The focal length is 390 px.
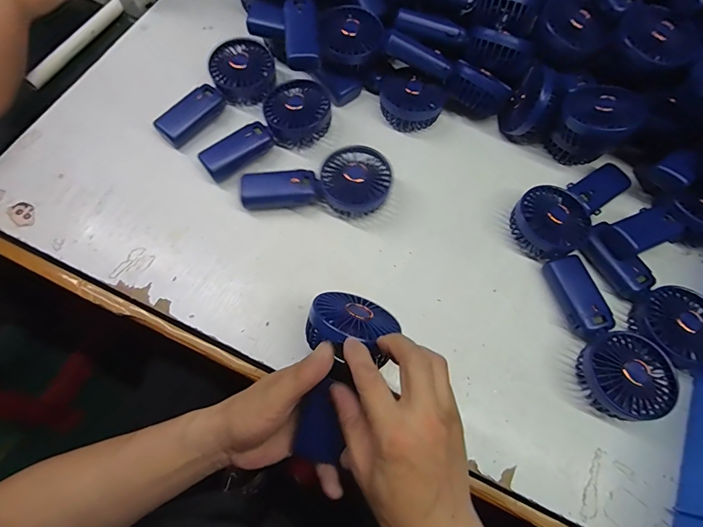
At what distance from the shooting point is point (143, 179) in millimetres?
503

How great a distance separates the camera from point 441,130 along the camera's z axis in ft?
1.848

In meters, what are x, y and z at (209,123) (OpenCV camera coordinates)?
(-0.195, -0.192, 0.538)

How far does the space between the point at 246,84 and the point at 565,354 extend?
0.517 metres

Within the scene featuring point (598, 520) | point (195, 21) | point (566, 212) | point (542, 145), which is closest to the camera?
point (598, 520)

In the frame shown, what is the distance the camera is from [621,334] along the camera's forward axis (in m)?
0.425

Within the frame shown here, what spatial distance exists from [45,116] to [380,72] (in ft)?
1.522

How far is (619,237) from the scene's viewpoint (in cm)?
45.5

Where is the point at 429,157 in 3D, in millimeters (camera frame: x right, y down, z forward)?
(109, -148, 548)

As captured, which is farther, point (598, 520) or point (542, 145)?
point (542, 145)

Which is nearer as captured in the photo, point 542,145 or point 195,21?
point 542,145

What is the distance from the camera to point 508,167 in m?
0.541

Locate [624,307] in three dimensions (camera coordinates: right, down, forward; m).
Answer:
(0.330, 0.053, 0.474)

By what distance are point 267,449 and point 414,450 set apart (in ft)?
0.458

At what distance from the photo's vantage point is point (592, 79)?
0.505 m

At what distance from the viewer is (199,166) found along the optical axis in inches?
20.34

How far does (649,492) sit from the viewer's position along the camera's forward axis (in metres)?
0.392

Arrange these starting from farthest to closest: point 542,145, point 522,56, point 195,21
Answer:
point 195,21 → point 542,145 → point 522,56

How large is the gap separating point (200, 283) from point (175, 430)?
0.586 ft

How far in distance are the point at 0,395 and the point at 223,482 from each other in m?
0.854

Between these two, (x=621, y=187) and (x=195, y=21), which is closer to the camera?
(x=621, y=187)

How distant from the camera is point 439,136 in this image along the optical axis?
1.832 ft

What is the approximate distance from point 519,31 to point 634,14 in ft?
0.424
